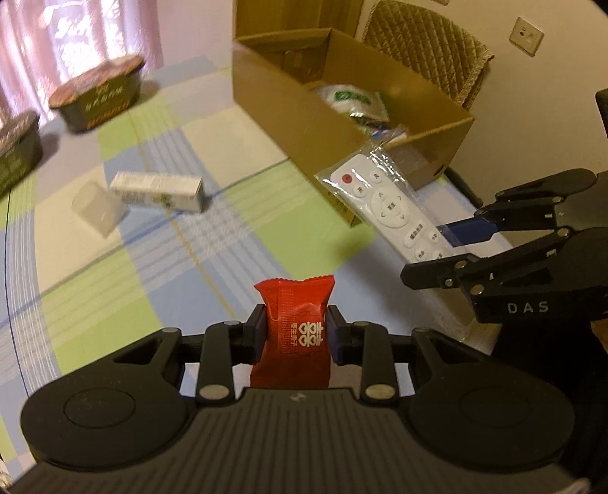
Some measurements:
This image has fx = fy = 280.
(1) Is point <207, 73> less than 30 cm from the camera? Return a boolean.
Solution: false
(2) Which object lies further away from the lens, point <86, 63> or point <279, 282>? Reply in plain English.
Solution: The more distant is point <86, 63>.
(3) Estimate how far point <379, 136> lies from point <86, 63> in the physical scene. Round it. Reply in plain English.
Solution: roughly 145 cm
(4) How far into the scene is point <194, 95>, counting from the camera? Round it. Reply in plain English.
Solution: Somewhere near 48 cm.
